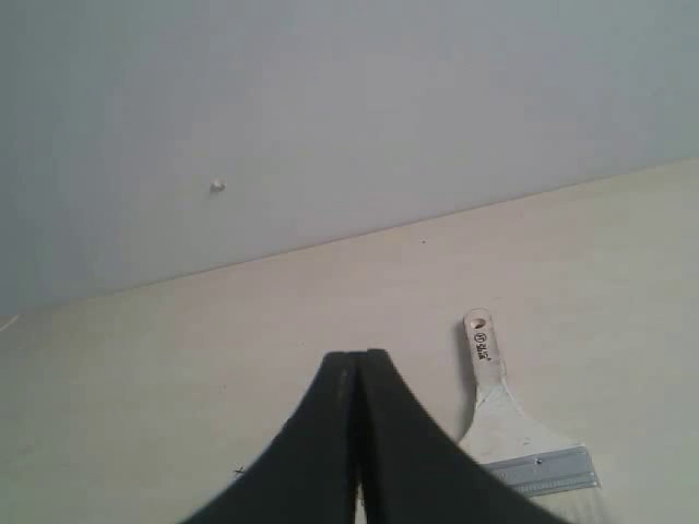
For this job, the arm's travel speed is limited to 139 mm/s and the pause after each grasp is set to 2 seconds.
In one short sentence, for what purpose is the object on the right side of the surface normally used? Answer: It is normally used to apply paint or a similar coating to a surface.
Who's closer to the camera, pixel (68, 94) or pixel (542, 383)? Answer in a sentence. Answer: Pixel (542, 383) sits closer.
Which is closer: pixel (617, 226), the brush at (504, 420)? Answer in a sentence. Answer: The brush at (504, 420) sits closer.
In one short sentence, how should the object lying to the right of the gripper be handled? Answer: It should be grasped by its narrow handle, so that the bristles are not bent or crushed.
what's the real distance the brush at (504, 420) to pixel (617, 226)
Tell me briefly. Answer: Estimated: 0.264 meters.
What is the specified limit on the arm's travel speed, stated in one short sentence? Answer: The arm's travel speed is limited to 139 mm/s.
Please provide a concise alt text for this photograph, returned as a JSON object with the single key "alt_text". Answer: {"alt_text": "A dark gripper above a pale surface on which a flat paintbrush lies, with a plain wall behind."}
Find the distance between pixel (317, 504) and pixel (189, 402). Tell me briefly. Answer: Around 0.512 meters.
